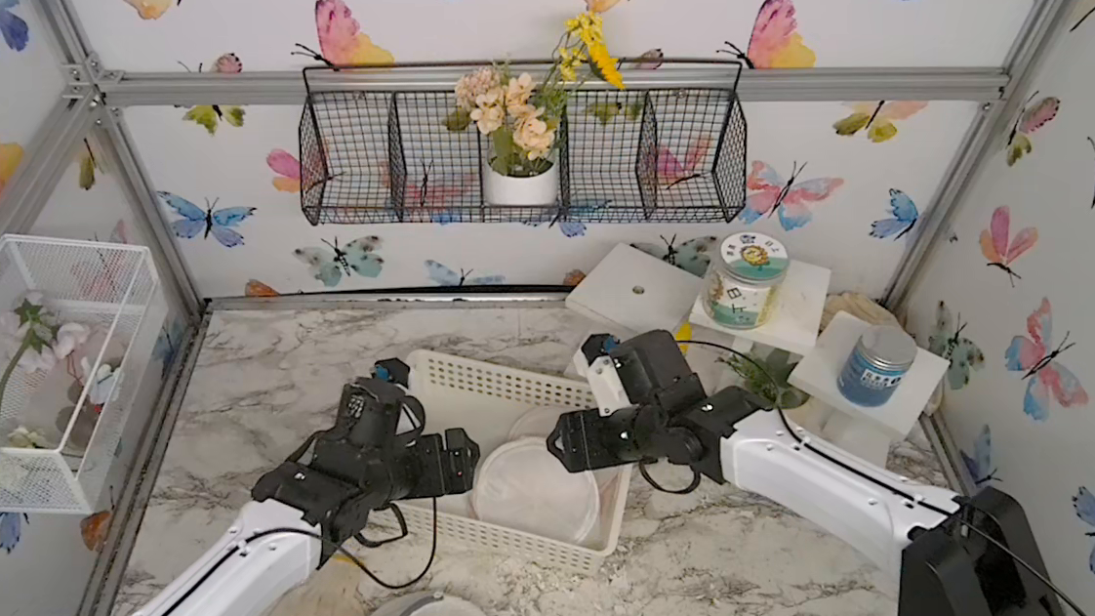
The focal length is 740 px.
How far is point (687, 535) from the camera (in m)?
0.975
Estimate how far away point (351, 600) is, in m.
0.909
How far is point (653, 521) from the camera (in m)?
0.982
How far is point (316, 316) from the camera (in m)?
1.226
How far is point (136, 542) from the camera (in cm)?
97.3
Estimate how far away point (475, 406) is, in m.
1.087
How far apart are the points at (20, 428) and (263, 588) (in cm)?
32.9
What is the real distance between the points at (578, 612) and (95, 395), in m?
0.590
